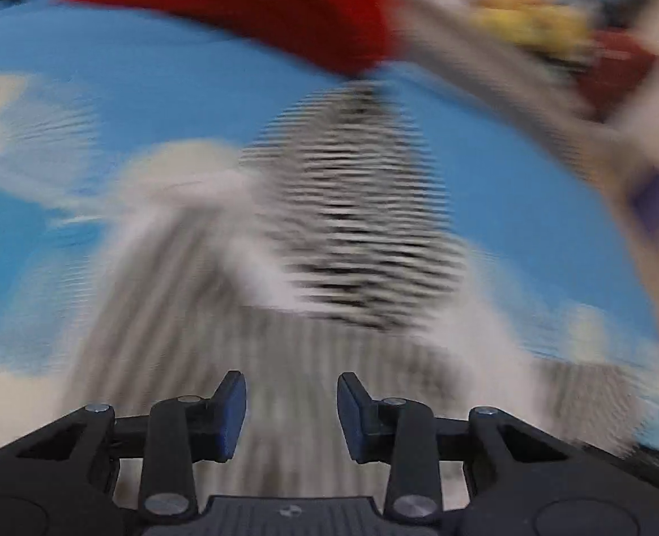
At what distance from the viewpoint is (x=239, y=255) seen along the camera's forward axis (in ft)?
1.170

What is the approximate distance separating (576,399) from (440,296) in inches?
10.01

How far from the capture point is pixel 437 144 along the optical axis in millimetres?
681

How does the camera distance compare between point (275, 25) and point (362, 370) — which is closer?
point (362, 370)

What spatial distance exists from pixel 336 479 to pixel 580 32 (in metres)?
1.463

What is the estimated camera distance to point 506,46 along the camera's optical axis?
1.047m

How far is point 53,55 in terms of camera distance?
15.84 inches

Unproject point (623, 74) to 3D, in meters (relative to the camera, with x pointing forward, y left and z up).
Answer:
(1.029, -0.983, 0.637)

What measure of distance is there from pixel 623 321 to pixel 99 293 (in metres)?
0.865

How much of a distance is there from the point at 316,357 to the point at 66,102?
0.378m

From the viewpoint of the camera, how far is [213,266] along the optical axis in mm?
339

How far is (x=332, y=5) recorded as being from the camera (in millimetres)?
549

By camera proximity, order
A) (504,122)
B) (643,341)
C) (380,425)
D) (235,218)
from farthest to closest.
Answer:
(504,122) > (643,341) > (235,218) > (380,425)

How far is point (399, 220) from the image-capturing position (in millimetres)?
478

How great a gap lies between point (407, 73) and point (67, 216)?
751 mm

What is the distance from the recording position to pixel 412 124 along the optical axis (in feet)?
2.241

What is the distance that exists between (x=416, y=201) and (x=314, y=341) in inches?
9.87

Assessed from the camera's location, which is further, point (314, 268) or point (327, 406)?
point (314, 268)

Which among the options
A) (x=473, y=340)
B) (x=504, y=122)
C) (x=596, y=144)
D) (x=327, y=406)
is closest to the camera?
(x=327, y=406)

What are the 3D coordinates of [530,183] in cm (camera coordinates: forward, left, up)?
(80.1, -42.5, 17.7)

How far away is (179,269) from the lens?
322mm

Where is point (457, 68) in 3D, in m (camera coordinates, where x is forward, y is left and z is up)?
(1.058, -0.371, 0.563)

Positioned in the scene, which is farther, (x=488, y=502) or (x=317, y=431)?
(x=317, y=431)
